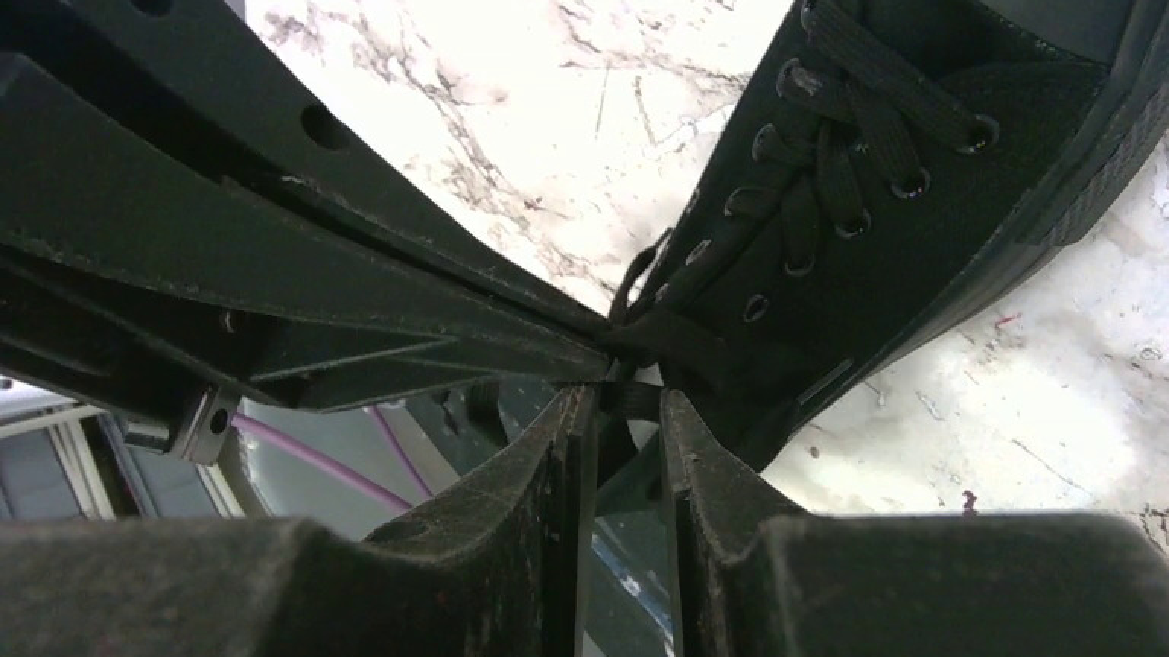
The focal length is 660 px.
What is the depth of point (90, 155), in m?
0.091
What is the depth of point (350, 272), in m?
0.123
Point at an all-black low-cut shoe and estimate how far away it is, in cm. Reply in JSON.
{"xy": [974, 78], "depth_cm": 13.2}
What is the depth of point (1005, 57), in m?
0.128
